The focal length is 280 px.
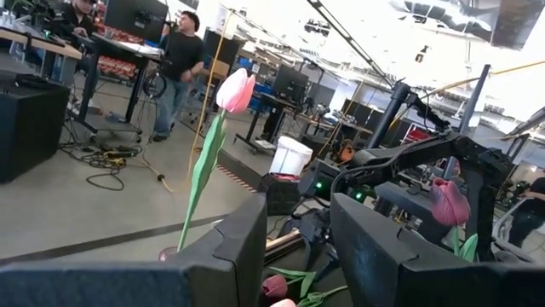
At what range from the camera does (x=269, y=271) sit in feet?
1.76

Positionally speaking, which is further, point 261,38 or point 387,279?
point 261,38

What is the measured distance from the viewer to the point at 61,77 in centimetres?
231.8

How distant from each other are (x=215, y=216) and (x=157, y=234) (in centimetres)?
56.2

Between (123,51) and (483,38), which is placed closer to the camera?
(123,51)

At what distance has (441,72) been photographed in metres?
4.82

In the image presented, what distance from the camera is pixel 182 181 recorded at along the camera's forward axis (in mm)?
2695

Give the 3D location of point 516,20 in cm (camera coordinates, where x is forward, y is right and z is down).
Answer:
(299.3, 264.3, -148.7)

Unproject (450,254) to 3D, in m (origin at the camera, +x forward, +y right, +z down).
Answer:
(0.061, 0.039, 0.022)

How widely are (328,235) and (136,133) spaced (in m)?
3.30

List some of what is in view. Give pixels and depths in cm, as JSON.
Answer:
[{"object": "standing person", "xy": [180, 72], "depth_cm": 318.1}]

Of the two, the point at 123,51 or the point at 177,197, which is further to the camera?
the point at 123,51

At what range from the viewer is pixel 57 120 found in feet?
6.90

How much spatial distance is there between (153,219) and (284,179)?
3.909 ft

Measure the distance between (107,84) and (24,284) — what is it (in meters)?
5.32

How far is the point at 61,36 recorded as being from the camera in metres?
2.49

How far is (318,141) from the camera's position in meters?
4.92

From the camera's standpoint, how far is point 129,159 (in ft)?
8.84
